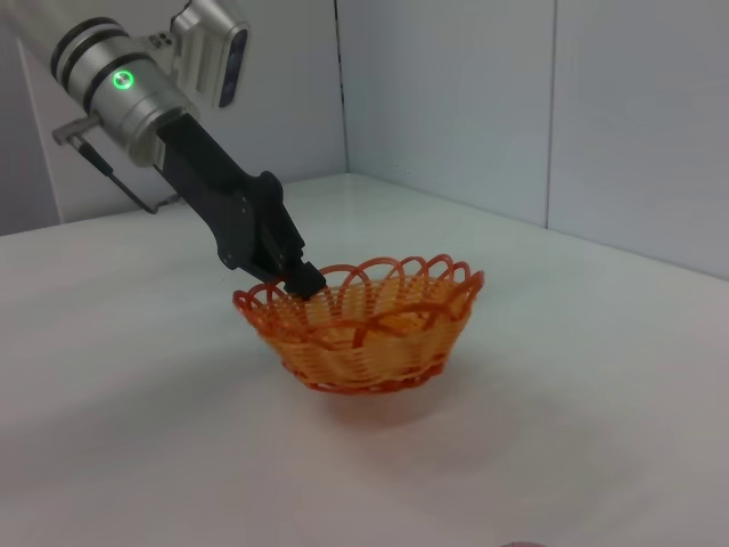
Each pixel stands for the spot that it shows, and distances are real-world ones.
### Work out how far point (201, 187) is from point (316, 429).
15.4 cm

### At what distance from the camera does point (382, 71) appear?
89.8 cm

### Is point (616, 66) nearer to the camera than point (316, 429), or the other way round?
point (316, 429)

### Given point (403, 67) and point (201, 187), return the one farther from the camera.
point (403, 67)

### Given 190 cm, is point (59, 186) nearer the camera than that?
yes

